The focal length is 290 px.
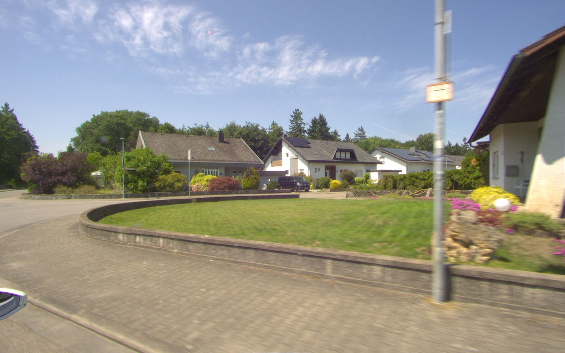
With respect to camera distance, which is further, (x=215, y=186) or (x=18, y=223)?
(x=215, y=186)

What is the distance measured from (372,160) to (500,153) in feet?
124

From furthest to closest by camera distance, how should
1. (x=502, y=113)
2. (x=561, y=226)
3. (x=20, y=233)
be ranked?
(x=502, y=113)
(x=20, y=233)
(x=561, y=226)

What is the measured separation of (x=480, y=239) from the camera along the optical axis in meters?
4.50

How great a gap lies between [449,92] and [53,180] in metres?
34.1

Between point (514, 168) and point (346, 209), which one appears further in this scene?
point (514, 168)

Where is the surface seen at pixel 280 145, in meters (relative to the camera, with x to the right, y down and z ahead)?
(-0.36, -6.02, 49.54)

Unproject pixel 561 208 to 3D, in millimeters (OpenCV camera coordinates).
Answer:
(5613, 518, 5812)

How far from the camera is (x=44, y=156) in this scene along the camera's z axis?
91.8ft

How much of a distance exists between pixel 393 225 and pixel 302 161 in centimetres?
3734

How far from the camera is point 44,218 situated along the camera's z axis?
11.4 m

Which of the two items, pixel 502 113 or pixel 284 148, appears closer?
pixel 502 113

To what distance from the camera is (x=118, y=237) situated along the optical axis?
6.58 m

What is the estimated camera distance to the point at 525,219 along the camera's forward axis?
223 inches

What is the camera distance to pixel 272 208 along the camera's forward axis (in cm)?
1326

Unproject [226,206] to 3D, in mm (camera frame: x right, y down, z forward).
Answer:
(-2894, 1242, 14869)

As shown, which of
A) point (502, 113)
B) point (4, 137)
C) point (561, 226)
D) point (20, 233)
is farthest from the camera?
point (4, 137)

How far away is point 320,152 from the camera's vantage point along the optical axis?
46809 mm

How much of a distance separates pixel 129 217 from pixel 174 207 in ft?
11.5

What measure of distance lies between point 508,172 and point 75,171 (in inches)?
1428

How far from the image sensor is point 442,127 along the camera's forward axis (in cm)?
324

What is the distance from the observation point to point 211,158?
3515 cm

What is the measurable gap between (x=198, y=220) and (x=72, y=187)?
24597mm
